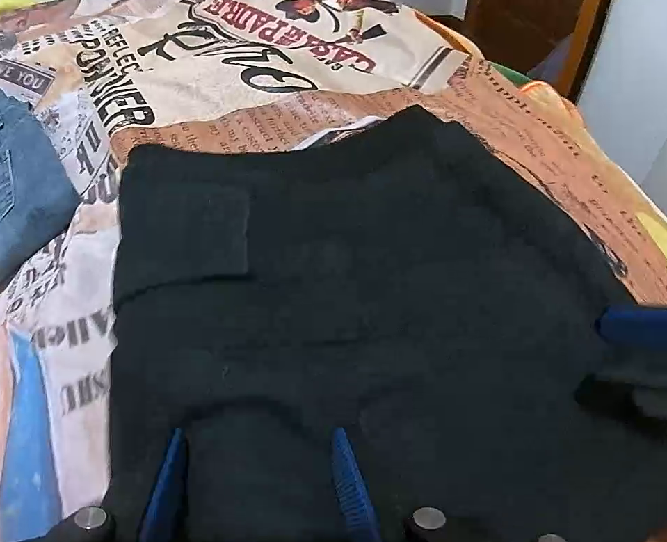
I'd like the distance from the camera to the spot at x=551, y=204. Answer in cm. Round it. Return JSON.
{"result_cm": 20}
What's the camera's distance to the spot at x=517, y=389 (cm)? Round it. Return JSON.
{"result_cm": 14}
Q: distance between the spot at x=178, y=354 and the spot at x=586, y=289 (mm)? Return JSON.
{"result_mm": 175}
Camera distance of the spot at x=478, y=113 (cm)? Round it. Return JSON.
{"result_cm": 39}
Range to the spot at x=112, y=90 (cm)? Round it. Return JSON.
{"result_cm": 32}
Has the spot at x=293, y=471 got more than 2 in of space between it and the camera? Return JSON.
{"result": true}
